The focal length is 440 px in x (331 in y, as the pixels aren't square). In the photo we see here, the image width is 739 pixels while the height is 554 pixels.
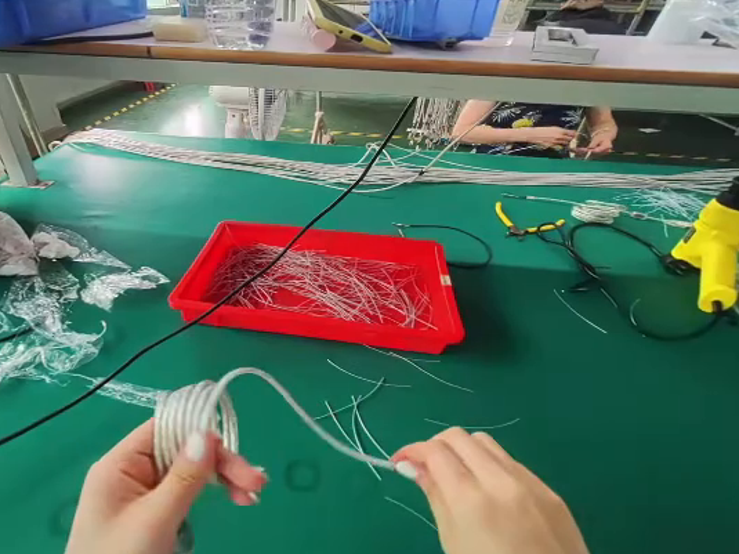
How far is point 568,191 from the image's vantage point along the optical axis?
1105mm

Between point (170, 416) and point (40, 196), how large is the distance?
34.90 inches

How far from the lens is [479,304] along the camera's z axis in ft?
2.49

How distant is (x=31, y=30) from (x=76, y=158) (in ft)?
2.48

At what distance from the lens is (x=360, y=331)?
2.038 feet

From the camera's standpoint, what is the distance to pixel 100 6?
0.39 m

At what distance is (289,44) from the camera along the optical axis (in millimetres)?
380

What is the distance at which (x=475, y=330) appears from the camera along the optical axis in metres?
0.70

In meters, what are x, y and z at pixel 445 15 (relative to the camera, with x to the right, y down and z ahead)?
(0.076, -0.333, 0.390)

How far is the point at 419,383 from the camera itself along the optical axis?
1.966ft

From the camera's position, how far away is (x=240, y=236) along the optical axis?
726mm

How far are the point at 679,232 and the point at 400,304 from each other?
26.88 inches

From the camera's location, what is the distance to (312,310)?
0.66 metres

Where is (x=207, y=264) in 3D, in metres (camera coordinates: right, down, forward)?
(-0.249, -0.025, 0.656)

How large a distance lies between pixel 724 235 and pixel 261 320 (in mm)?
756

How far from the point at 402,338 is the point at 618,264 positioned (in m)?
0.47

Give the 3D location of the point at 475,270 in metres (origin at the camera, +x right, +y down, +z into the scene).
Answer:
(0.175, -0.022, 0.821)
